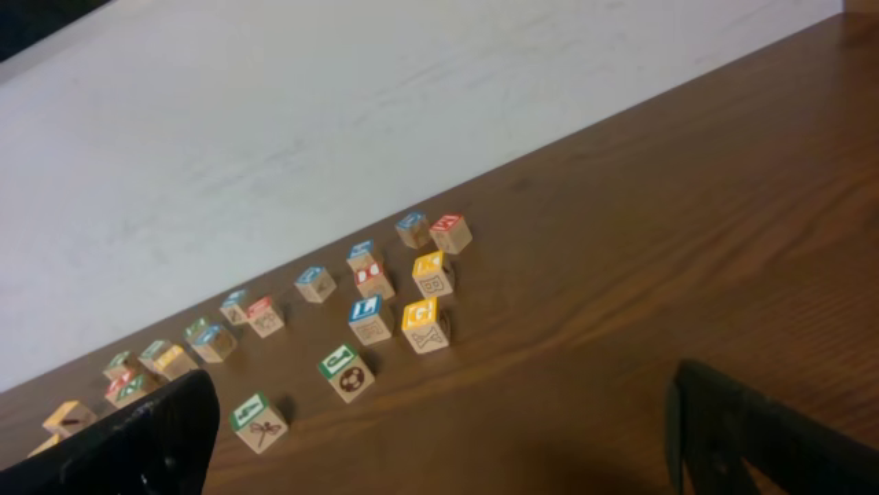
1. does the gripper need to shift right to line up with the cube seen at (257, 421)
no
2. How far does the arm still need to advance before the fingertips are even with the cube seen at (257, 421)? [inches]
7.4in
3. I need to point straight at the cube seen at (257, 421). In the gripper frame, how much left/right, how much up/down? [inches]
left: 5.6in, down: 7.9in
